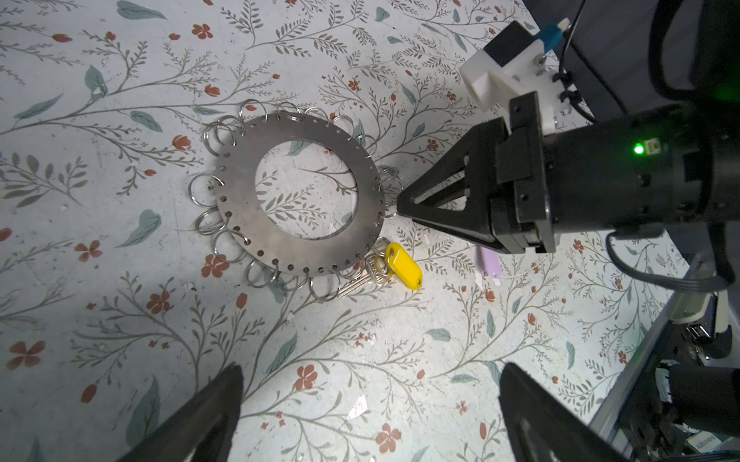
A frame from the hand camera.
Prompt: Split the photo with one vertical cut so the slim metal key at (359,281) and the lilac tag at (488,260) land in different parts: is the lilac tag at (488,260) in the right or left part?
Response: right

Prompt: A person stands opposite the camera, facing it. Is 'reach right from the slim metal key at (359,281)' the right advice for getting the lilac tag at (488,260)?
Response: no

